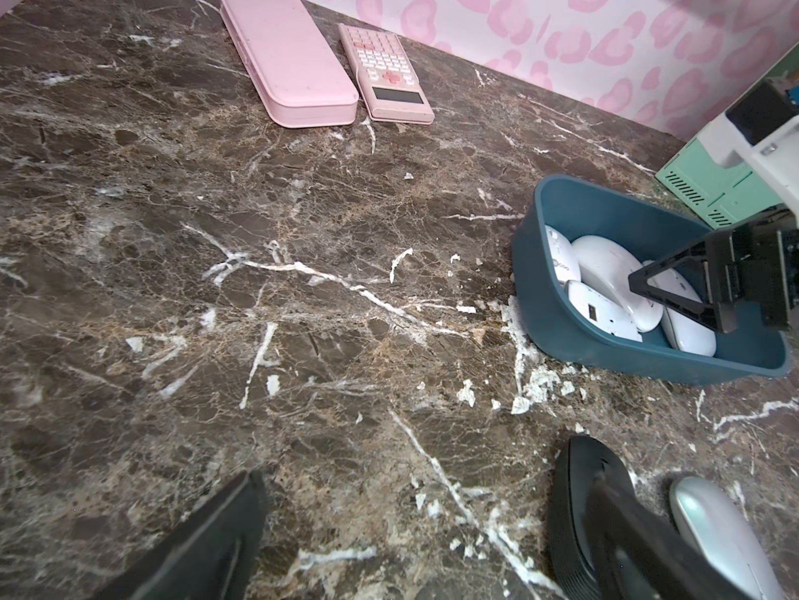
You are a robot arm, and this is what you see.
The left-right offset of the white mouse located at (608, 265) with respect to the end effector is 17.9 centimetres right.
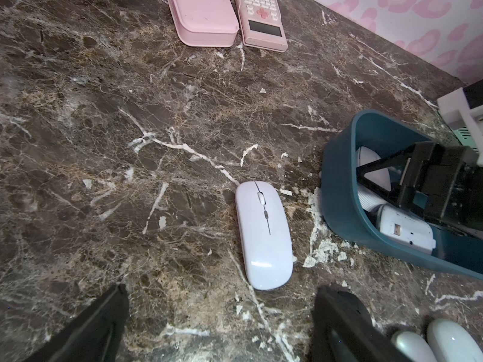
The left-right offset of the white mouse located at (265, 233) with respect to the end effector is 4.8 centimetres right.
